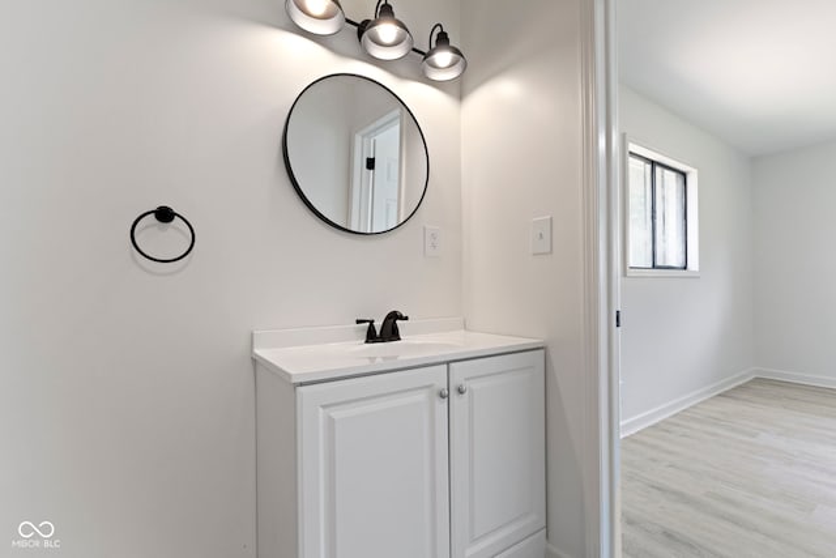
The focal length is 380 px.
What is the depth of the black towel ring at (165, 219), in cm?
113.7
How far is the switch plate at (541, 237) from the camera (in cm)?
142.0
